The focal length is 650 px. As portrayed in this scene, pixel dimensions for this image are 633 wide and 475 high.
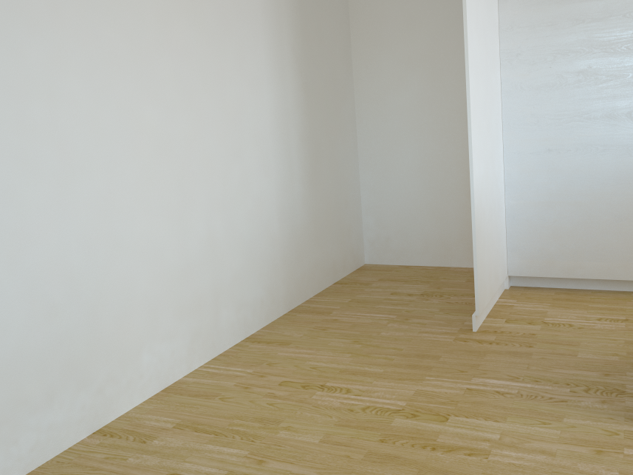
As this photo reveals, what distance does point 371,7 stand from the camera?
17.6 ft

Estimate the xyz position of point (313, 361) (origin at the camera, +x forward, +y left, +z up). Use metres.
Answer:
(3.63, 0.02, -0.68)

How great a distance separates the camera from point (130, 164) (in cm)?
315

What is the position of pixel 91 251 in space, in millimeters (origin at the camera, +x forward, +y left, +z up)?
(2945, 1002, -61)

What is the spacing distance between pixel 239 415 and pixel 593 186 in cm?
281

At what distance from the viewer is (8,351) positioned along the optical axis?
2582 mm

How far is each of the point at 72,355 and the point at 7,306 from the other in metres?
0.41

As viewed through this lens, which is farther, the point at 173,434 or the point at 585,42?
the point at 585,42

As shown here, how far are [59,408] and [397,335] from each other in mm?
1921

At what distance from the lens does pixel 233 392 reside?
3.30 metres

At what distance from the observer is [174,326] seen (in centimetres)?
348

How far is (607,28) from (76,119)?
10.8ft

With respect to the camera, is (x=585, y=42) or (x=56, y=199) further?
(x=585, y=42)

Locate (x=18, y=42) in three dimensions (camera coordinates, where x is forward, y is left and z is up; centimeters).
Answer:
(257, 117, 77)

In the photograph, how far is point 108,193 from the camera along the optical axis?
3.03 m

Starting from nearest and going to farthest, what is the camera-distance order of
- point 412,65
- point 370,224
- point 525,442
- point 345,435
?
point 525,442 < point 345,435 < point 412,65 < point 370,224

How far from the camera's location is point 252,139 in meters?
4.13

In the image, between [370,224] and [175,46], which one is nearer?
[175,46]

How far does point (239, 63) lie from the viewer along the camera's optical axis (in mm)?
3978

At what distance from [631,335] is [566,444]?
135 cm

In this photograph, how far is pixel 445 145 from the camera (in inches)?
210

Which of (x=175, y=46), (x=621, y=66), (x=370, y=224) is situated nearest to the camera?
(x=175, y=46)

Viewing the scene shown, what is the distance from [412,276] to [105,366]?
9.36ft
